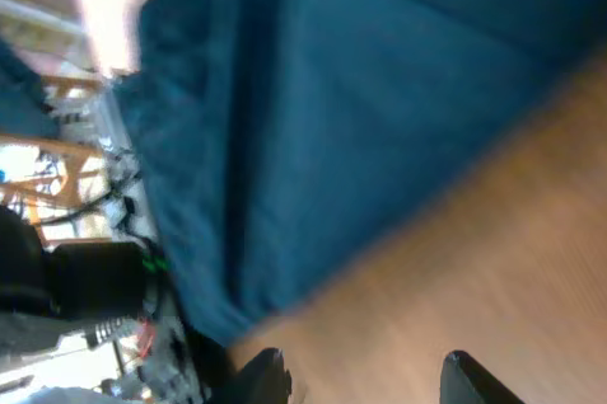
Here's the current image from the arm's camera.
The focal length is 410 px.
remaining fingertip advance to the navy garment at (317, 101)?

14.2 cm

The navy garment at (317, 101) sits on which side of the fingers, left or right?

left

